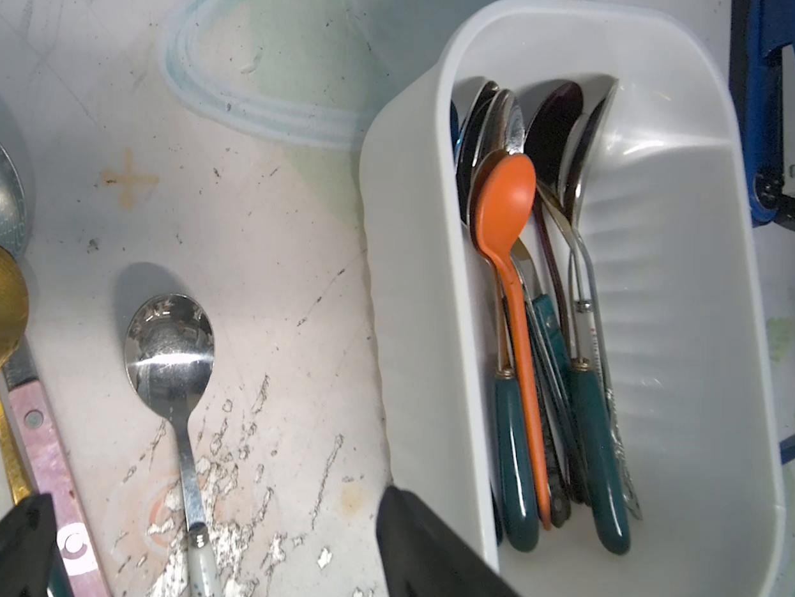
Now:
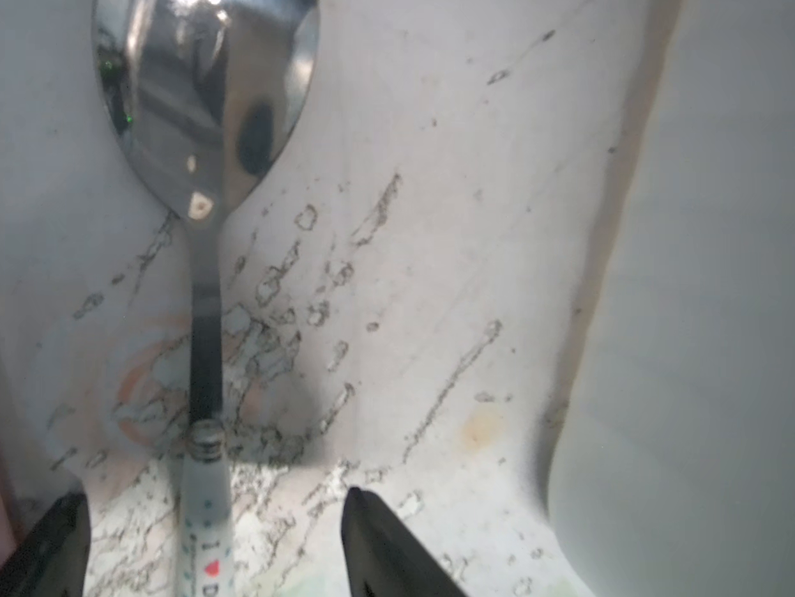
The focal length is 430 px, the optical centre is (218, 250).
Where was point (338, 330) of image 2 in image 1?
[256, 458]
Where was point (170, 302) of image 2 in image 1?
[170, 463]
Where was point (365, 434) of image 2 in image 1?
[286, 516]
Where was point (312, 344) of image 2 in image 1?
[244, 469]
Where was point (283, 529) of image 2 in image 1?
[252, 587]
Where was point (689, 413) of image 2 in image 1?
[417, 464]
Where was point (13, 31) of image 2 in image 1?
[91, 359]
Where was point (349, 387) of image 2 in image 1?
[270, 489]
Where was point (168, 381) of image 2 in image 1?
[173, 506]
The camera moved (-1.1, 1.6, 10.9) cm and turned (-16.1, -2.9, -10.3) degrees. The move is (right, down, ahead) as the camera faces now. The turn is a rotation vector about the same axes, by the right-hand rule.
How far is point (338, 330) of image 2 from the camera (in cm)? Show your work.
In image 1: (256, 458)
Lens distortion: small, but non-square pixels can throw off triangulation
Depth ≈ 9.7 cm
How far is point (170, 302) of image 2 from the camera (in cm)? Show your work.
In image 1: (170, 463)
Lens distortion: small, but non-square pixels can throw off triangulation
Depth ≈ 8.7 cm
